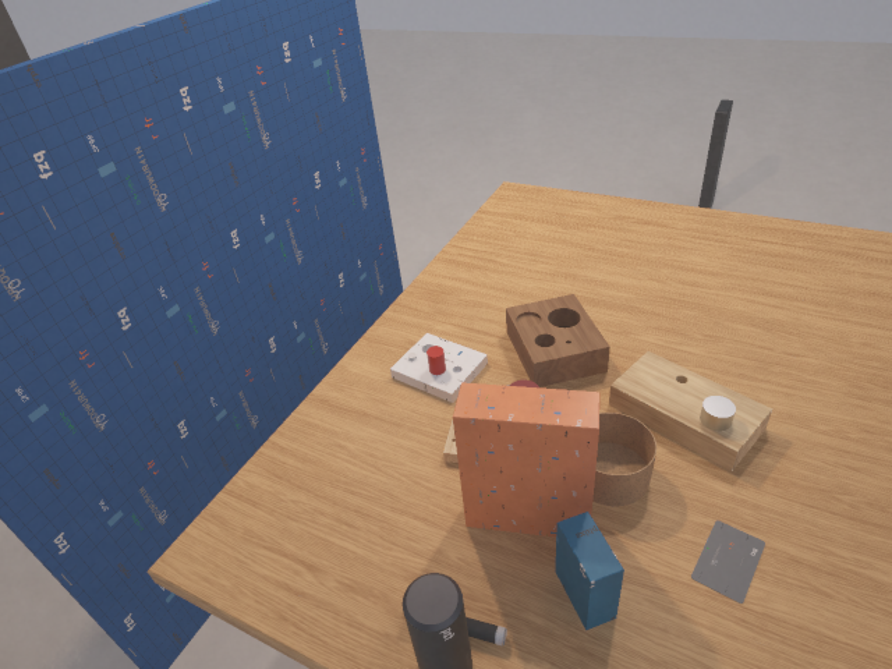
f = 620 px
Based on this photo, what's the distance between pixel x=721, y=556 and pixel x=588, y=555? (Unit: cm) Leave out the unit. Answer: 18.9
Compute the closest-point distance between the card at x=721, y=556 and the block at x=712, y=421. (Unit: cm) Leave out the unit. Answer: 7.8
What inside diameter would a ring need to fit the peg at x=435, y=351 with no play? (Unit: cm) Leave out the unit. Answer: 2.6
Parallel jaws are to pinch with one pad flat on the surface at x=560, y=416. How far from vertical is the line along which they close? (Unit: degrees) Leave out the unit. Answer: 0
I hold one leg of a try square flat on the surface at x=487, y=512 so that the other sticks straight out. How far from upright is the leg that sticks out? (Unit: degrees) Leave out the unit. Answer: 90
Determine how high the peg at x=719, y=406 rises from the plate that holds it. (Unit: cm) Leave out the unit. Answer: 2.4
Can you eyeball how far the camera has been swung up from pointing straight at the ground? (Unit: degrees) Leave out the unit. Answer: 51
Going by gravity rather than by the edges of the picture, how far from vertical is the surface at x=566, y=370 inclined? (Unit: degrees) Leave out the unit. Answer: 0
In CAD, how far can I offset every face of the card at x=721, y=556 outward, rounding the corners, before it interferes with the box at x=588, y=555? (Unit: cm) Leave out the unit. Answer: 9.7
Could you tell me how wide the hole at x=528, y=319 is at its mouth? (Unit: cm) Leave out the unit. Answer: 3.9
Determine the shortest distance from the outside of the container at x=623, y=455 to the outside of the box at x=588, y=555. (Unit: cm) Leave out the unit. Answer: 8.0
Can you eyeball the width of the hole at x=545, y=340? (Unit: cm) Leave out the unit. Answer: 3.1
